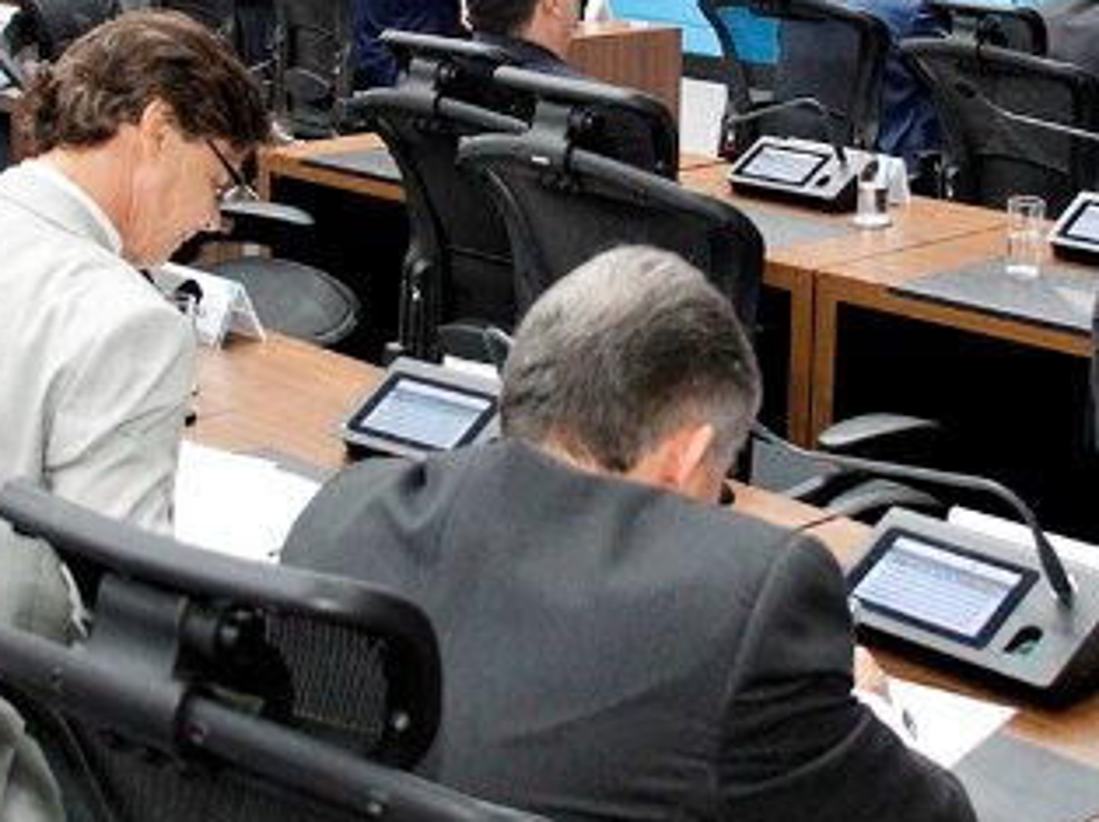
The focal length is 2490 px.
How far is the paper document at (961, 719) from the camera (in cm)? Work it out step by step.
Opposite edges: (891, 686), (1014, 717)
True span parallel to the image plane ≈ 11.3 cm
Span in pixels = √((1014 − 891)² + (717 − 686)²) = 127 px
Distance from the camera = focal length × true span ÷ span in pixels = 2490 × 11.3 ÷ 127 = 221.6 cm
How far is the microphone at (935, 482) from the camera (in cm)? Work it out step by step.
Opposite edges: (781, 455), (1055, 554)
True span parallel to the image plane ≈ 27.3 cm
Span in pixels = √((1055 − 781)² + (554 − 455)²) = 291 px
Distance from the camera = focal length × true span ÷ span in pixels = 2490 × 27.3 ÷ 291 = 233.6 cm
